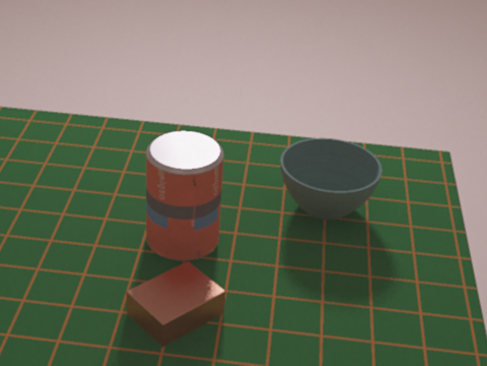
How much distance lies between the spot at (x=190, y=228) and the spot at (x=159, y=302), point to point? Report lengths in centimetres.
9.5 cm
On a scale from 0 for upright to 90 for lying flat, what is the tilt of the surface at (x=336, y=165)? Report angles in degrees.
28 degrees
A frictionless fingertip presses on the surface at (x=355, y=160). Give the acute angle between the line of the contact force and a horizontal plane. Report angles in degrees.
17 degrees
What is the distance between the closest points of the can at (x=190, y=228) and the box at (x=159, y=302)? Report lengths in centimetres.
3.0 cm
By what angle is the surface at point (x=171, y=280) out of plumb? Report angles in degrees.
90 degrees
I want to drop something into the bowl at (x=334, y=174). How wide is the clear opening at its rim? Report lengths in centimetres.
10.3 cm
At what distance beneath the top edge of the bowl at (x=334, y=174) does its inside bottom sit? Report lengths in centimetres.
5.2 cm
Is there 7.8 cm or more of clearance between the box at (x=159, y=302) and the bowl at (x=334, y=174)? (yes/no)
Yes
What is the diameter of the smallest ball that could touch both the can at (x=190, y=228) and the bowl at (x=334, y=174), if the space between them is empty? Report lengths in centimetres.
7.9 cm
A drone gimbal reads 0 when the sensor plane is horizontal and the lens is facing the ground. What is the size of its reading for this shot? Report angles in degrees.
56 degrees
